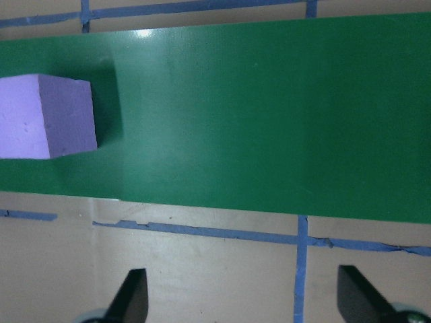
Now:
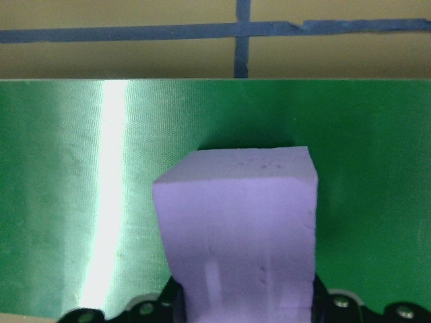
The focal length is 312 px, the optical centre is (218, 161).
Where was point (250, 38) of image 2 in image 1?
[319, 2]
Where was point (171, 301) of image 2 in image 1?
on the gripper
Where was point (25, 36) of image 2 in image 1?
[145, 11]
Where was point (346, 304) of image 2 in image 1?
on the gripper
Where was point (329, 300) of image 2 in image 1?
on the gripper
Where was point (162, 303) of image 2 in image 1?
on the gripper
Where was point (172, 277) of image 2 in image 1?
on the gripper
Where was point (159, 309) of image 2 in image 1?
on the gripper
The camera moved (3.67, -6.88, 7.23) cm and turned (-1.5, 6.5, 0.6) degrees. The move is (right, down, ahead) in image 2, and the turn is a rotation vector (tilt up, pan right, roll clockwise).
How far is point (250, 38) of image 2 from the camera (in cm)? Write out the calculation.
Same point in image 1: (319, 2)
Lens distortion: small
Corrected for the turn = (319, 2) rotated by (1.5, -6.5, -0.6) degrees = (281, -4)
Shift in y = -4 - 38 = -42 px
Pixels from centre = -4 - 161 = -165 px
Depth = (focal length * move down - pixels from centre * move ahead) / shift = (312 * (-6.88) - (-165) * 7.23) / (-42) = (-2146.56 - (-1192.95)) / (-42) = -953.61 / (-42) = 22.7 cm
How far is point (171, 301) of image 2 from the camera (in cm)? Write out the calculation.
Same point in image 1: it moves with the camera, so can't triangulate
Depth: about 11.7 cm
